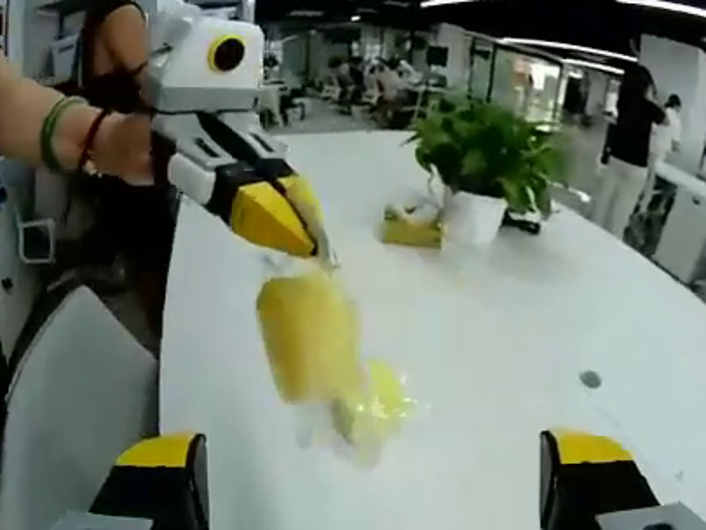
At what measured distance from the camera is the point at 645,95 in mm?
1901

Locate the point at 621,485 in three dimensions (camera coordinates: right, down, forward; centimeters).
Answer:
(6.7, 5.5, 6.1)

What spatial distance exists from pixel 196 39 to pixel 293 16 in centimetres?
634.9

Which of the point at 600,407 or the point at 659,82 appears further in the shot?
the point at 659,82

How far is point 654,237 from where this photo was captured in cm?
238.9

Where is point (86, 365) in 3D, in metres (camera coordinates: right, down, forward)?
(-0.316, 0.114, 0.338)

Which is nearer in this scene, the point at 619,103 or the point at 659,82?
the point at 619,103

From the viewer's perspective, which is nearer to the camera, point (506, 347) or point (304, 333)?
point (304, 333)

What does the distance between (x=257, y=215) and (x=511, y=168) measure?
2.102 feet

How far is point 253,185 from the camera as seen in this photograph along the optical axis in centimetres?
18.7

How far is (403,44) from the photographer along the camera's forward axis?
5.26 m

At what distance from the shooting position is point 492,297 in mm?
648

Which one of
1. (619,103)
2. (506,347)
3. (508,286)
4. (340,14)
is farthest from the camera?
(340,14)

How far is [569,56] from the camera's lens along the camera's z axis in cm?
405.5

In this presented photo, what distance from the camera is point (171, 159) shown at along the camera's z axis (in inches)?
7.27

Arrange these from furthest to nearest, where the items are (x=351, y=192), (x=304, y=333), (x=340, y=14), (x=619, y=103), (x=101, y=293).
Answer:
(x=340, y=14)
(x=619, y=103)
(x=101, y=293)
(x=351, y=192)
(x=304, y=333)

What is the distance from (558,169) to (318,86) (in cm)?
579.1

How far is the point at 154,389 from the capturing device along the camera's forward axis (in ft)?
1.46

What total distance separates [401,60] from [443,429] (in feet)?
20.16

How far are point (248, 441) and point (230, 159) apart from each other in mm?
331

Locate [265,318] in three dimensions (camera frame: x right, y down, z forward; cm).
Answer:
(-5.2, 3.1, 21.1)

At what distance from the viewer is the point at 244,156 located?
0.21 m

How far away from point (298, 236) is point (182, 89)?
123mm
